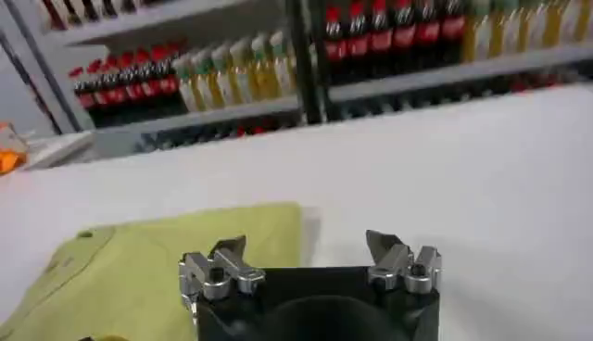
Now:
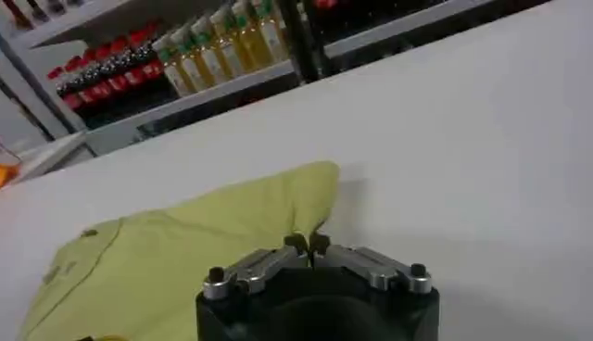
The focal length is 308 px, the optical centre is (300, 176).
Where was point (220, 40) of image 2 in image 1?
[235, 69]
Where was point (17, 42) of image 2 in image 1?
[45, 40]
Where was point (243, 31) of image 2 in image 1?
[258, 66]
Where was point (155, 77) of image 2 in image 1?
[169, 91]
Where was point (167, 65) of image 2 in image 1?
[182, 82]
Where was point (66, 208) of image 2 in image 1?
[72, 202]
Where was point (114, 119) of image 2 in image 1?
[122, 124]
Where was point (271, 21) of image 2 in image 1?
[285, 61]
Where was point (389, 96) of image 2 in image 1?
[374, 151]
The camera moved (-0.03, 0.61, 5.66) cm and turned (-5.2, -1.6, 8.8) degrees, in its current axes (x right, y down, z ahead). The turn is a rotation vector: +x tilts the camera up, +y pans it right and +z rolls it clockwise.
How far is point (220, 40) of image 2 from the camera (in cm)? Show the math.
Match in image 1: (235, 69)
Lens distortion: small
Without the rotation = (235, 69) rotated by (5.2, 1.6, -8.8) degrees = (224, 49)
Parallax in y = 49 - 40 = 9 px, too small to triangulate
Depth by eye ≈ 97.6 cm
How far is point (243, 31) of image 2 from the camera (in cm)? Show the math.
Match in image 1: (258, 66)
Lens distortion: small
Without the rotation = (258, 66) rotated by (5.2, 1.6, -8.8) degrees = (246, 41)
Parallax in y = 41 - 31 = 10 px
Pixels from centre = 41 - 176 = -135 px
Depth = (focal length * move down - pixels from centre * move ahead) / parallax = (308 * 0.61 - (-135) * 5.66) / 10 = (187.88 - (-764.1)) / 10 = 951.98 / 10 = 95.2 cm
